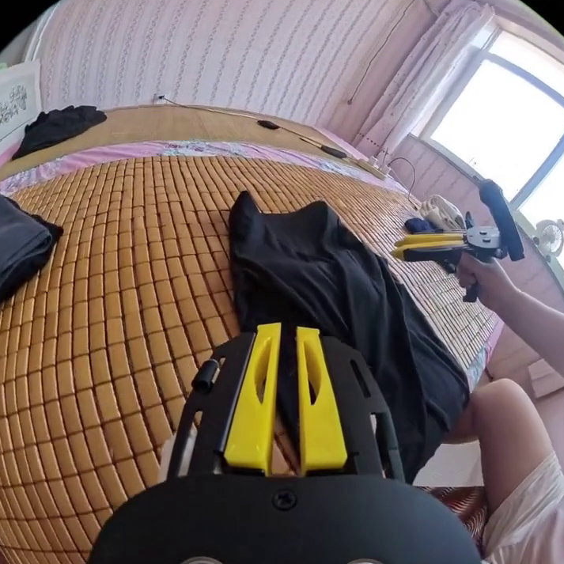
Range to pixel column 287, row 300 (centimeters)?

32.7

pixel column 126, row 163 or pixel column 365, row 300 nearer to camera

pixel column 365, row 300

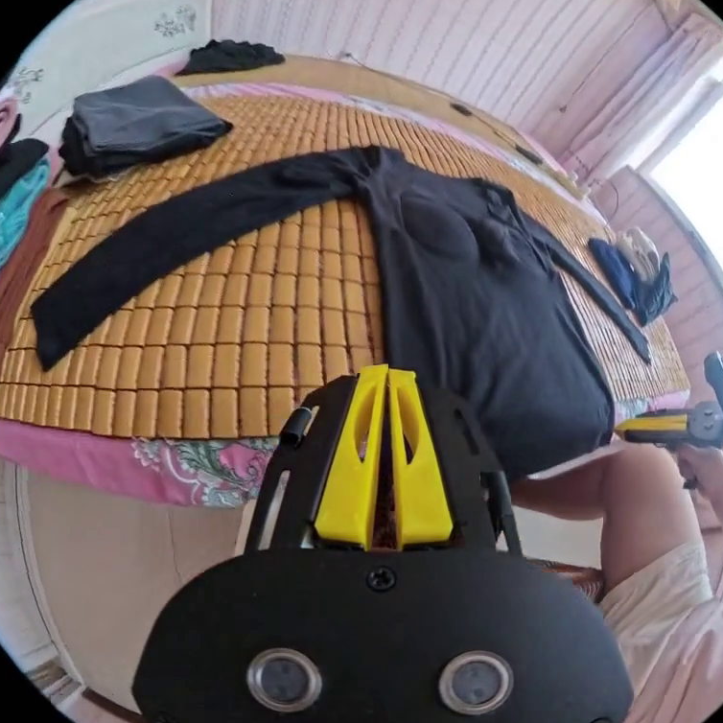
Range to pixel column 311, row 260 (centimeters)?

31.2

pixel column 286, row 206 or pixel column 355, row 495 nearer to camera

pixel column 355, row 495

